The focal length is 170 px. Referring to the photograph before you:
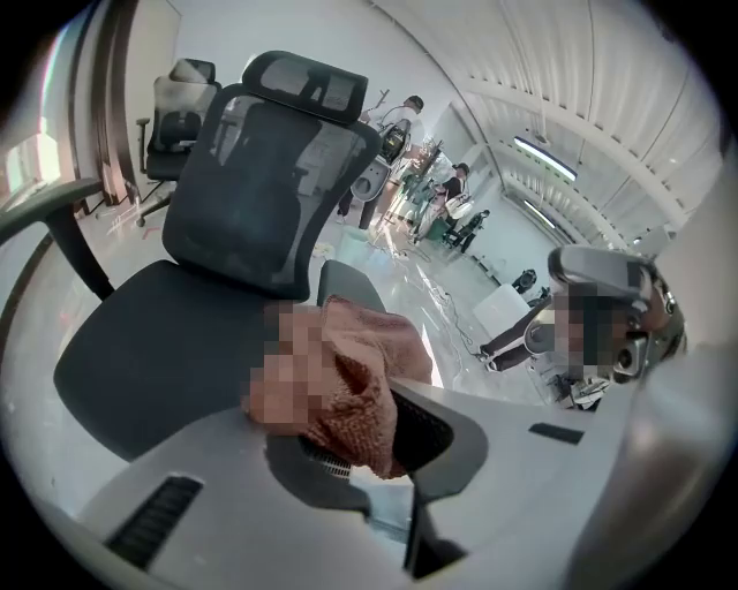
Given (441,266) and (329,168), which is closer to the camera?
(329,168)

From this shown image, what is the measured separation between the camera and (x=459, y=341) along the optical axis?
1712 millimetres

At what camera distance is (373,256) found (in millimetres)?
1953

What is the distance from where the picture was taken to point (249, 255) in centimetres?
42.4

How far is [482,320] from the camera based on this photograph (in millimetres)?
2369

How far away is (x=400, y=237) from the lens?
2.939 meters

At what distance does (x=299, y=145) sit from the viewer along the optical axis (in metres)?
0.371

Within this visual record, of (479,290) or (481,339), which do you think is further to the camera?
(479,290)

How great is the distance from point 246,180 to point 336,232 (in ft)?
5.123

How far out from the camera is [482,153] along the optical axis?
3215 mm

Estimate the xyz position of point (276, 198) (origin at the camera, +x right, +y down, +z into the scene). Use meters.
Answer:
(-0.246, -0.257, 0.402)

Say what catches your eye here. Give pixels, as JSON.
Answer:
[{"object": "cloth", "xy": [356, 380]}]

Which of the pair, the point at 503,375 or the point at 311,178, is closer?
the point at 311,178

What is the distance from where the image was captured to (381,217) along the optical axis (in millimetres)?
2890

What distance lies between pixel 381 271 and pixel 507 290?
2016 mm

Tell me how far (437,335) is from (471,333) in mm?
735

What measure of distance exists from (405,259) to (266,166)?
84.21 inches

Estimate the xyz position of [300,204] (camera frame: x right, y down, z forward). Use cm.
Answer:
(-18.9, -25.2, 43.9)
